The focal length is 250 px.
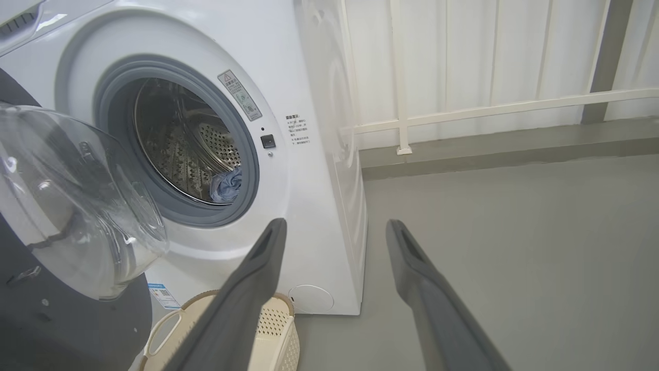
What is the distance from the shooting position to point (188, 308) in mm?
585

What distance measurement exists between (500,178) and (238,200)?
105.1 centimetres

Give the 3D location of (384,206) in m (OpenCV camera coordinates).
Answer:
(0.228, 0.004, 1.033)

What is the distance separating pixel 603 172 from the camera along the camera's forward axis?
92.3 centimetres

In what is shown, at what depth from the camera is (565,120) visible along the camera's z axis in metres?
1.210

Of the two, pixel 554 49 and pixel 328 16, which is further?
pixel 554 49

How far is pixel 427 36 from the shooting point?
112.5cm

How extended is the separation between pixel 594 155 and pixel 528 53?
0.519 meters

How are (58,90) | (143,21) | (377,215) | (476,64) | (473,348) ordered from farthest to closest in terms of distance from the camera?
(476,64)
(377,215)
(58,90)
(143,21)
(473,348)

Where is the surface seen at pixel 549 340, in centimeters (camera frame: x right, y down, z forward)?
(43.7, 26.7, 48.2)

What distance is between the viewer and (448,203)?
0.955m

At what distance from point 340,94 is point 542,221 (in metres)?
0.739

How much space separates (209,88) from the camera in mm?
395

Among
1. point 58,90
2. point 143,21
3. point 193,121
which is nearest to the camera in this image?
point 143,21

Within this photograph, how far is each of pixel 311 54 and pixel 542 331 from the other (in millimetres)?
677

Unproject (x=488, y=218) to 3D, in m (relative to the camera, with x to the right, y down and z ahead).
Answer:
(0.534, 0.043, 0.836)

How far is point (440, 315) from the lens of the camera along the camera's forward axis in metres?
0.065

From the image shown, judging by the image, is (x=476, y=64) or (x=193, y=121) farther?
(x=476, y=64)

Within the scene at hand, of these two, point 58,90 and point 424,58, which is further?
point 424,58

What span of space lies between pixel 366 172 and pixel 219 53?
94.3 cm

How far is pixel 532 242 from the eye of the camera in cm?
70.9

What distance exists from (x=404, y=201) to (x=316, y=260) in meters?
0.625

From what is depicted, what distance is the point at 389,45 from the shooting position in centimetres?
118.0
